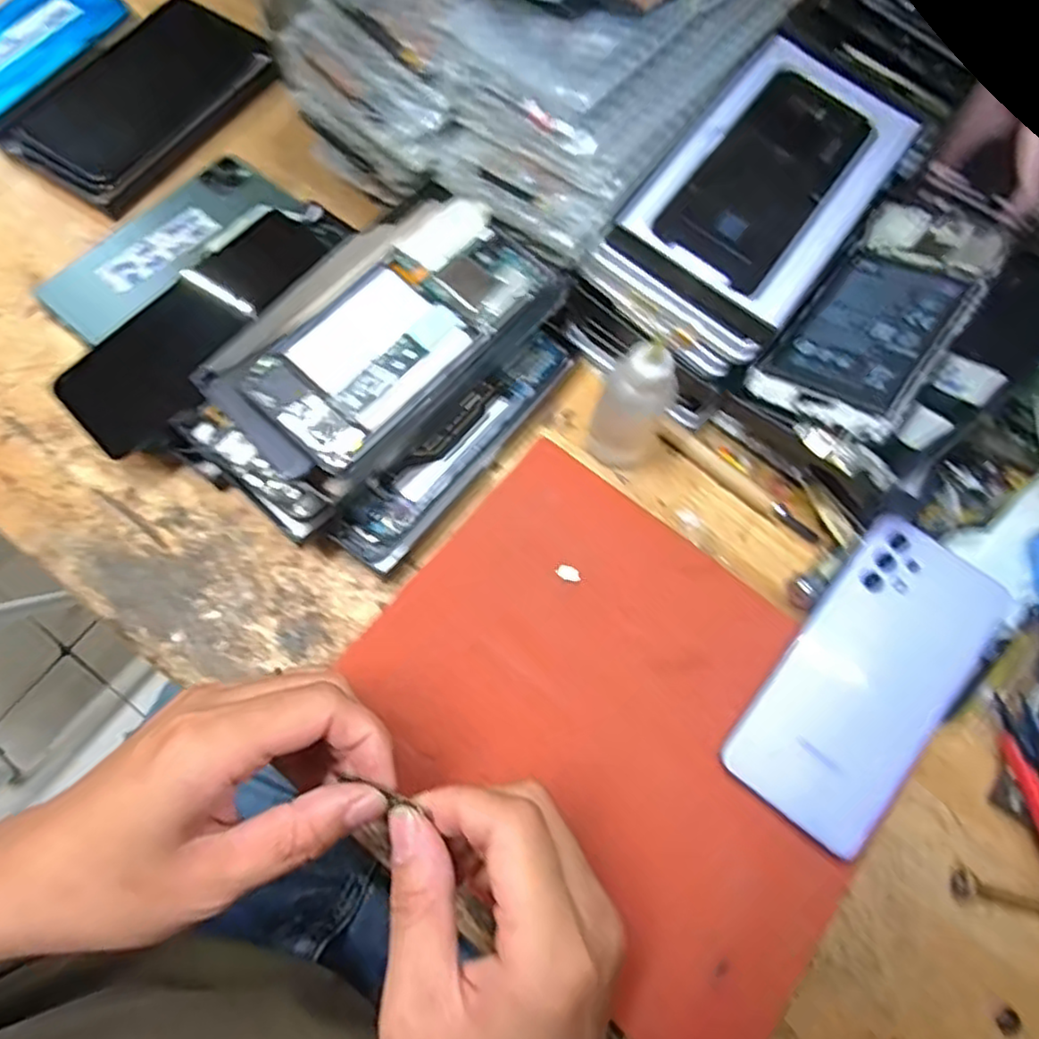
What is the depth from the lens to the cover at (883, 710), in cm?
33.4
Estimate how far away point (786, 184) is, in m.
0.352
